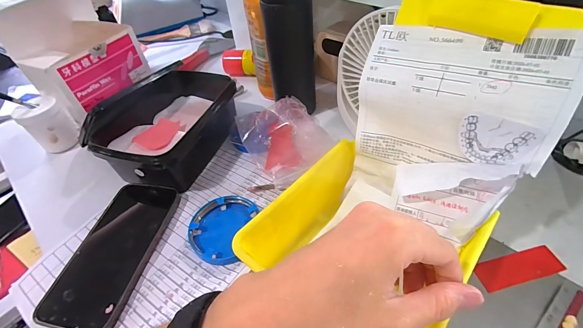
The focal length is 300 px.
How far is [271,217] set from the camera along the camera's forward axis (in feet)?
0.86

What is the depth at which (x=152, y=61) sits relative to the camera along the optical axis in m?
0.65

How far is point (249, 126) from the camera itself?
0.40 m

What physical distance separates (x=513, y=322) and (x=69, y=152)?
58.2cm

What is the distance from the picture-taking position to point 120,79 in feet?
1.67

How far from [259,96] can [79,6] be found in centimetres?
32.4

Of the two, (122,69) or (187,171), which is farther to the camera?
(122,69)

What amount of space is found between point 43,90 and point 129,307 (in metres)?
0.35

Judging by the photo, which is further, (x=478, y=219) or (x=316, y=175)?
(x=316, y=175)

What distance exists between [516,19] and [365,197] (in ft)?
0.63

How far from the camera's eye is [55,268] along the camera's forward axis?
313mm

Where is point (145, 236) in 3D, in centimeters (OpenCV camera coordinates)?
(-15.6, 7.7, 31.4)

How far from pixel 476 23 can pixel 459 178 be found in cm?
11.7

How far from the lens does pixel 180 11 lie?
30.38 inches

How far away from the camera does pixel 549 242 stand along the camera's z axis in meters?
0.30

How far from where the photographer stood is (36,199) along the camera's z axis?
386mm

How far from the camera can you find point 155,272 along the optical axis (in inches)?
11.87

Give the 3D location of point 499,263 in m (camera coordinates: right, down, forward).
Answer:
(0.199, 0.095, 0.283)

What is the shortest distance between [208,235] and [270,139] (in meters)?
0.15

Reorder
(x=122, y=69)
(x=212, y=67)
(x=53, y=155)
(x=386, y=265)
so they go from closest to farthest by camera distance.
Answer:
1. (x=386, y=265)
2. (x=53, y=155)
3. (x=122, y=69)
4. (x=212, y=67)

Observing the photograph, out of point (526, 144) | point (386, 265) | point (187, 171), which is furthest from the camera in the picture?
point (187, 171)

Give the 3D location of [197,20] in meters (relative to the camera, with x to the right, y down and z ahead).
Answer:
(-0.245, -0.376, 0.771)

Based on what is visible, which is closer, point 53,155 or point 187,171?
point 187,171
